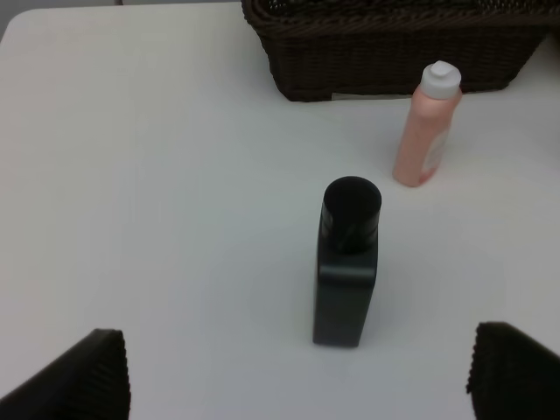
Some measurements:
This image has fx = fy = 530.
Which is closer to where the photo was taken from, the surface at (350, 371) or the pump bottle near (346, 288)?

The pump bottle near (346, 288).

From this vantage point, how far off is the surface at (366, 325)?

38.9 centimeters.

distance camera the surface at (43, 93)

54.0 centimeters.

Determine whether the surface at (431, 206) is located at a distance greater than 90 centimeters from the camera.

No.

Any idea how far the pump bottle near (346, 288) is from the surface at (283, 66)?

26.5 centimeters.

